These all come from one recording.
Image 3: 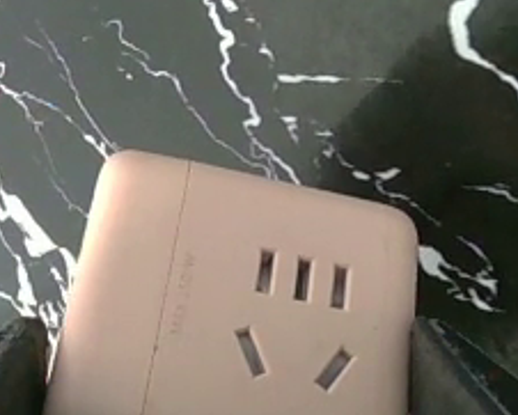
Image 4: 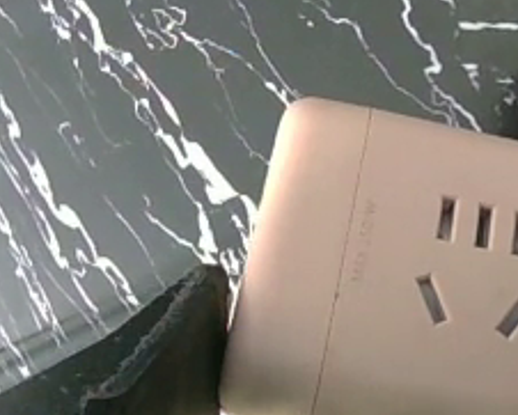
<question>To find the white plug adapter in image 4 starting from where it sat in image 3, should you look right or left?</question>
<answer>right</answer>
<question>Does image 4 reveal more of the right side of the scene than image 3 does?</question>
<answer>no</answer>
